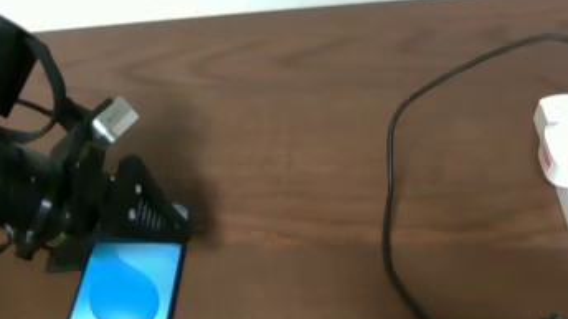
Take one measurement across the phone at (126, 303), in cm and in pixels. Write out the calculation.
Physical size ~ 7.7 cm
Edge pixels: (78, 294), (172, 312)
Size in pixels = sqrt((172 - 78)**2 + (312 - 294)**2) = 96 px
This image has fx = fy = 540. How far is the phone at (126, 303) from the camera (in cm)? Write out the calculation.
Distance = focal length * physical size / size in pixels = 540 * 7.7 / 96 = 43.3 cm
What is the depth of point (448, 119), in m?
0.51
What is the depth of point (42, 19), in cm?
72.1
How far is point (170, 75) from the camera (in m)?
0.65
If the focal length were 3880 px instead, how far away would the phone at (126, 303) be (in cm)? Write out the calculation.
Distance = focal length * physical size / size in pixels = 3880 * 7.7 / 96 = 311.2 cm
